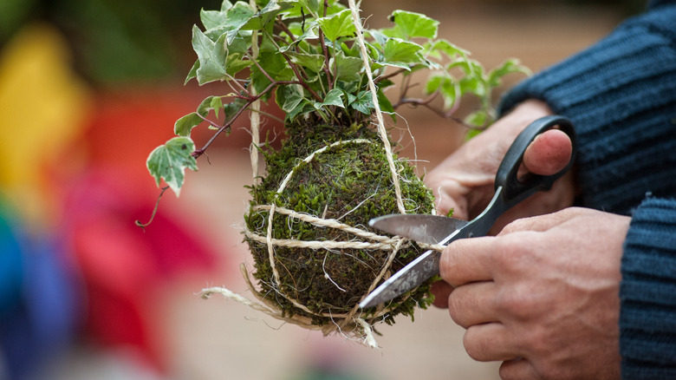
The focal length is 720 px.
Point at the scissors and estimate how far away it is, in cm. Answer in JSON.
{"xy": [459, 226], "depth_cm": 45.3}
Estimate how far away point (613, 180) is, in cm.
56.4
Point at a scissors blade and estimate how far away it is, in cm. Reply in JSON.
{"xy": [419, 226], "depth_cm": 41.7}
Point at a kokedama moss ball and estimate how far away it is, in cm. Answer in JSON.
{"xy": [322, 197], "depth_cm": 41.7}
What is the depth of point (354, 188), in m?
0.419
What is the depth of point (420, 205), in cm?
43.6
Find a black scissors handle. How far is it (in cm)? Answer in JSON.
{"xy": [510, 180], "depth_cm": 48.8}
